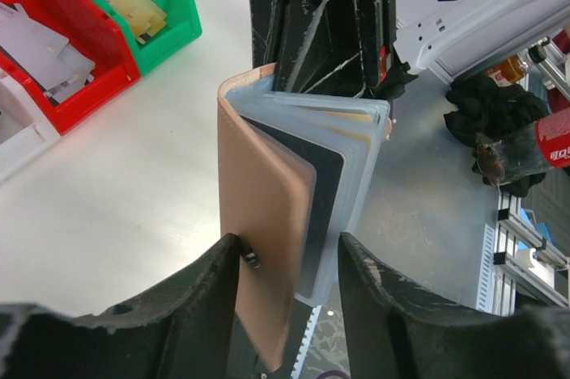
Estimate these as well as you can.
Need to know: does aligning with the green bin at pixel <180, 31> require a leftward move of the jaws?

Yep.

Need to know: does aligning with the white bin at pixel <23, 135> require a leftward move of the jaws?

Yep.

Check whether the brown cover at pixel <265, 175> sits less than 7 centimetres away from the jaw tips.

Yep.

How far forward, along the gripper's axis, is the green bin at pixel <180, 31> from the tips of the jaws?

386 millimetres.

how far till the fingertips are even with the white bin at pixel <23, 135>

184 millimetres.

